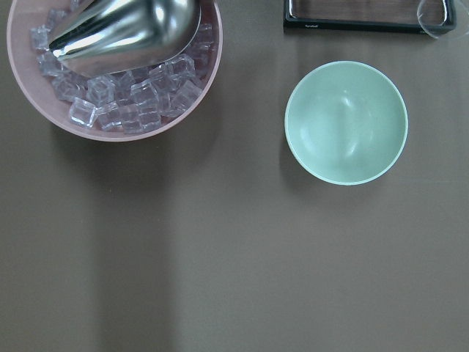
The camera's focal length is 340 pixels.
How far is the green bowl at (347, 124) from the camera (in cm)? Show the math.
Physical span: about 13.7 cm
Edge pixels: (346, 61), (346, 185)
Apparent span = 185 - 61 = 124 px
Distance from the camera = focal length * physical span / apparent span = 340 * 13.7 / 124 = 37.6 cm
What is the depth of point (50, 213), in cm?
40.1
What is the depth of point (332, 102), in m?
0.415
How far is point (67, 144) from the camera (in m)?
0.405
